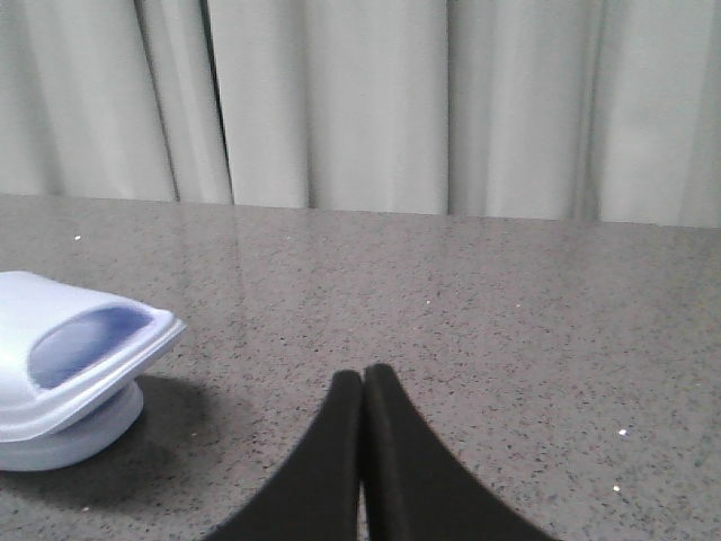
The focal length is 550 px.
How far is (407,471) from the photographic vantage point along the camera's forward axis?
0.07 m

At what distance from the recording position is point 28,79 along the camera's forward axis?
688 millimetres

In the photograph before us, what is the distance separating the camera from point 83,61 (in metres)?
0.66

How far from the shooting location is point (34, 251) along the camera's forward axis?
568mm

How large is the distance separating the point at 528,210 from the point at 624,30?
0.20 meters

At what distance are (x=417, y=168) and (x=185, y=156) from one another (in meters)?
0.29

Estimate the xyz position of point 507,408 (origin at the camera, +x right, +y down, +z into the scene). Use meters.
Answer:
(0.089, 0.093, 0.345)

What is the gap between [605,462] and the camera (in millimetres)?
305

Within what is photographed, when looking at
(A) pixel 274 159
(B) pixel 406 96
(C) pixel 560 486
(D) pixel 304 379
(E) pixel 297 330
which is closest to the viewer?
(C) pixel 560 486

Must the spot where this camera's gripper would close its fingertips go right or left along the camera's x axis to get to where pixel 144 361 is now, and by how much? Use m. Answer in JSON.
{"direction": "left", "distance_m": 0.108}

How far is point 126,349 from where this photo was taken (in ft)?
0.87

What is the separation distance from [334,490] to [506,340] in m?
0.36

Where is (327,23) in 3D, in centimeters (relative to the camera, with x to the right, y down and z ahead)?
(-4.1, -25.9, 60.9)

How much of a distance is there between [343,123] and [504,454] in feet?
1.44

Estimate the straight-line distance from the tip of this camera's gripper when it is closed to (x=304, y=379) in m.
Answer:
0.27

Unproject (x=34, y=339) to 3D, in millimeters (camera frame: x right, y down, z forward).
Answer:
(-151, 37, 255)

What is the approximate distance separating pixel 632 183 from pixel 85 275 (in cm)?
56.9

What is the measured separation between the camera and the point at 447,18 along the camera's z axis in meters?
0.57

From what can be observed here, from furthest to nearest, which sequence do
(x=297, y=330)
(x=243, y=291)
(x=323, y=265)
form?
(x=323, y=265), (x=243, y=291), (x=297, y=330)

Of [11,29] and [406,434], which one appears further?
[11,29]

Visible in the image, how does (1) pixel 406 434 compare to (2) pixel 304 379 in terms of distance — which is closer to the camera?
(1) pixel 406 434

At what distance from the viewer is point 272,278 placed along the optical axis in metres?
0.51

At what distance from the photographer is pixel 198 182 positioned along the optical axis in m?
0.69

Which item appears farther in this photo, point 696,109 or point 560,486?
point 696,109

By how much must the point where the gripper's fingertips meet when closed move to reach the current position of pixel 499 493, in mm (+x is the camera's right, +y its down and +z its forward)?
(69, 89, 170)

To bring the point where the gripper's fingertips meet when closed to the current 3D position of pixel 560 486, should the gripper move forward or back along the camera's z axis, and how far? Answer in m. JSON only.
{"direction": "forward", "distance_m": 0.174}

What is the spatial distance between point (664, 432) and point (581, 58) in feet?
1.30
